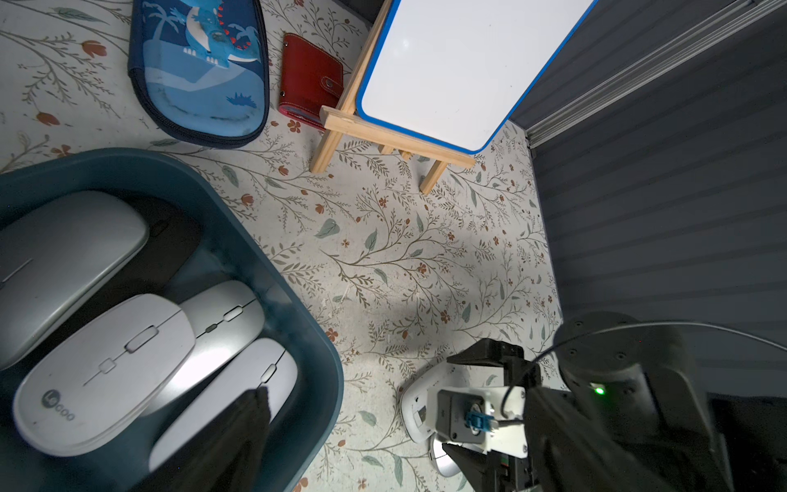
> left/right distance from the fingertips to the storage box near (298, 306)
3.0 in to the left
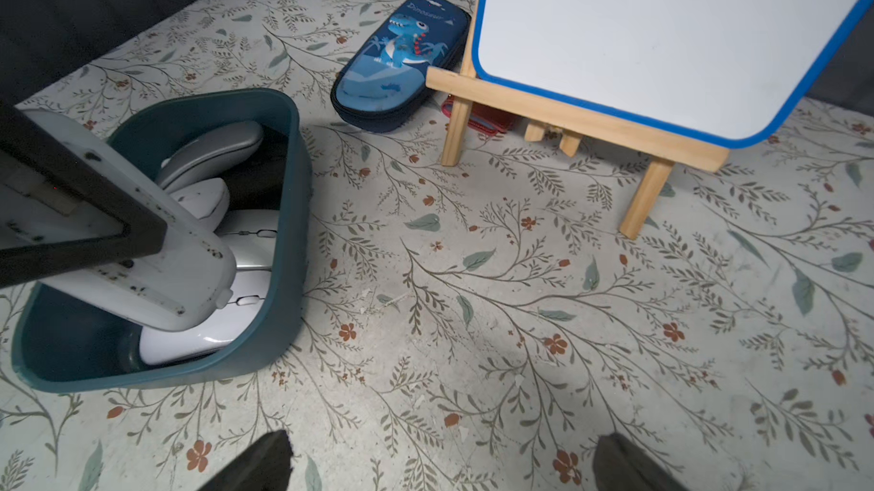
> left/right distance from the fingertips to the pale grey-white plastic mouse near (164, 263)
5.5 in to the left
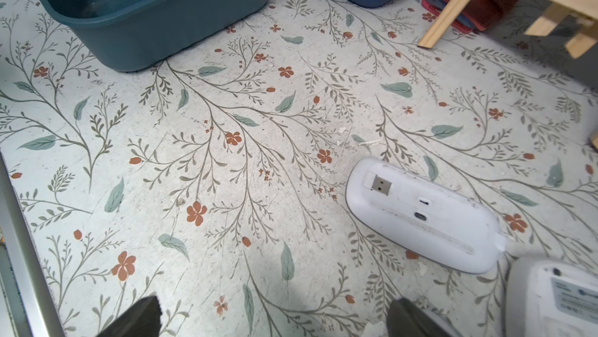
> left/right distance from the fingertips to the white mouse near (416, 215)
4.0 in to the right
